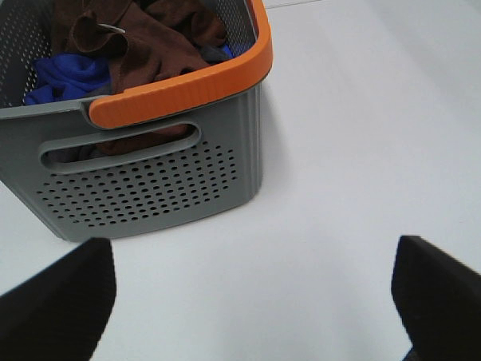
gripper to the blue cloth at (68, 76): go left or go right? Left.
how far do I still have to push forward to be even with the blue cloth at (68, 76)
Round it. ~36 centimetres.
